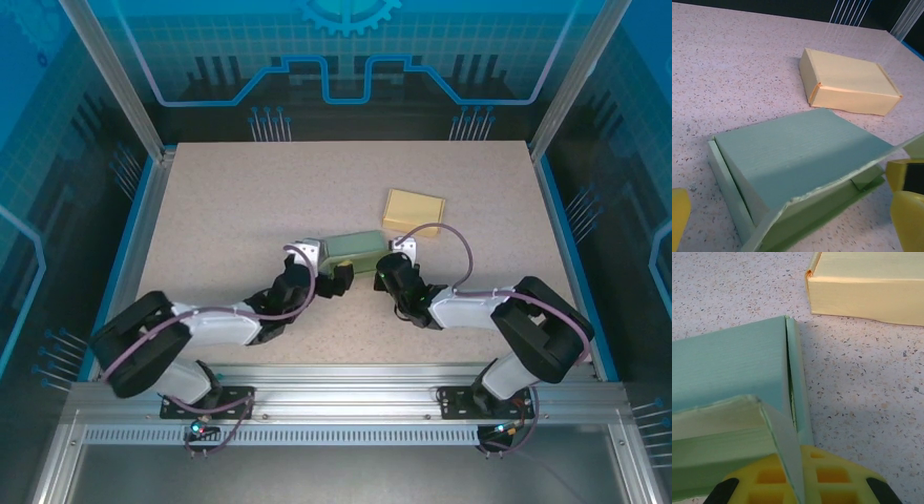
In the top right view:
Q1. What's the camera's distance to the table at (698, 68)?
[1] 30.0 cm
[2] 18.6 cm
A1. [1]

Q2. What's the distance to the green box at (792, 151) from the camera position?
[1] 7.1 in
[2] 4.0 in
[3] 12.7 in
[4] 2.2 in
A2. [1]

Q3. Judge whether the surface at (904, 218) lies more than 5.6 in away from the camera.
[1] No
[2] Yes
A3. [1]

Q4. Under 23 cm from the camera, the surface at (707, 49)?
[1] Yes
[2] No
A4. [2]

